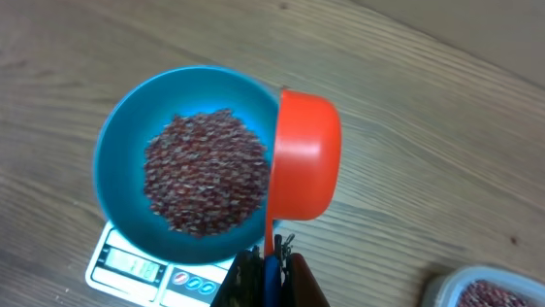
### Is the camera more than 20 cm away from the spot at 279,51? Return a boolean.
True

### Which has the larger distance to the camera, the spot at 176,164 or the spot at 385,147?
The spot at 385,147

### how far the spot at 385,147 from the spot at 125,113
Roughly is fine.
29 cm

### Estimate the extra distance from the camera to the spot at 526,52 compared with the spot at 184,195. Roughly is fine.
13 cm

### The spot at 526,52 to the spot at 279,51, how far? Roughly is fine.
35 cm

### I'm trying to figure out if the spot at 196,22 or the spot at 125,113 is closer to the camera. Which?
The spot at 125,113

